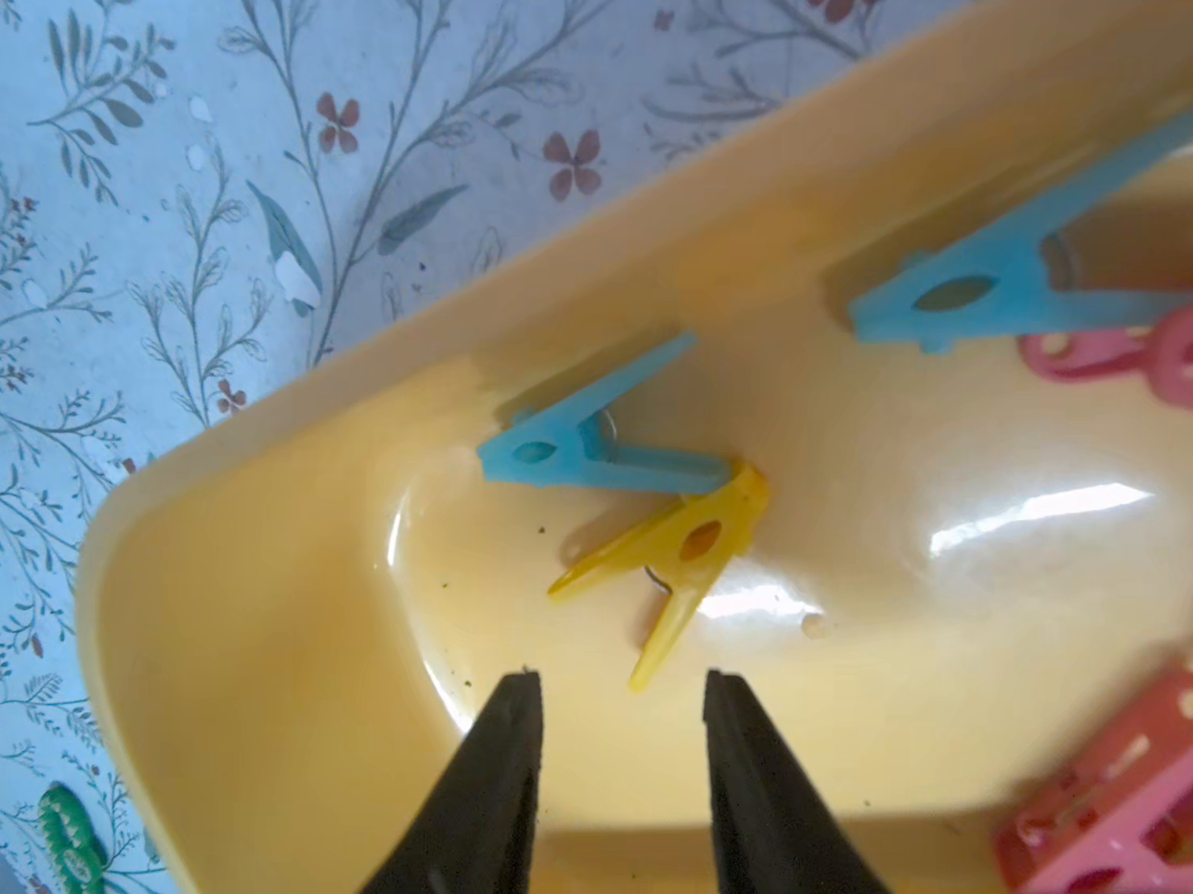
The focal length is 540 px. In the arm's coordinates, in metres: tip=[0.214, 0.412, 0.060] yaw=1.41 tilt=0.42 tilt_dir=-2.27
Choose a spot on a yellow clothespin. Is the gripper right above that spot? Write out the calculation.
Yellow clothespin: at (700, 543)
Where the gripper would land: (677, 595)
Offset right in the image ≈ 0.006 m
Offset up in the image ≈ 0.015 m
Image right, in the arm's axes = (cos(yaw), sin(yaw)) = (cos(1.41), sin(1.41)) = (0.160, 0.987)
Image up, in the arm's axes = (-sin(yaw), cos(yaw)) = (-0.987, 0.160)
Move = offset right * image right + offset up * image up = 0.006 * (0.160, 0.987) + 0.015 * (-0.987, 0.160) = (-0.014, 0.008) m
Target = tip + move = (0.214, 0.412) + (-0.014, 0.008) = (0.200, 0.420) m
Length of the move = sqrt((-0.014)^2 + 0.008^2) = 0.016 m
Lined up (within 0.02 m)? 0.016 < 0.02, so yes
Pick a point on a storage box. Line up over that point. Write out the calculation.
Storage box: at (229, 598)
Where the gripper would land: (677, 595)
Offset right in the image ≈ -0.090 m
Offset up in the image ≈ 0.003 m
Image right, in the arm's axes = (cos(yaw), sin(yaw)) = (cos(1.41), sin(1.41)) = (0.160, 0.987)
Image up, in the arm's axes = (-sin(yaw), cos(yaw)) = (-0.987, 0.160)
Move = offset right * image right + offset up * image up = -0.090 * (0.160, 0.987) + 0.003 * (-0.987, 0.160) = (-0.017, -0.088) m
Target = tip + move = (0.214, 0.412) + (-0.017, -0.088) = (0.197, 0.324) m
Length of the move = sqrt((-0.017)^2 + (-0.088)^2) = 0.090 m
Lined up before the move (within 0.02 m)? 0.090 >= 0.02, so no
